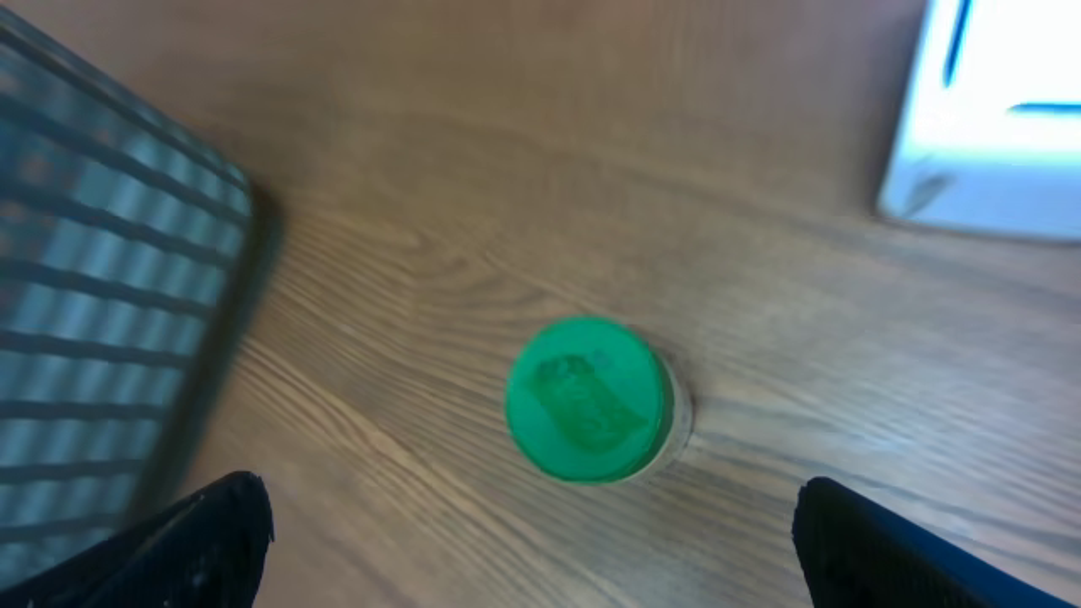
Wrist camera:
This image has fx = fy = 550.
Operator: Tell me the width of the green lid at (x=586, y=387) in the real world.
Robot: About 6.5 centimetres
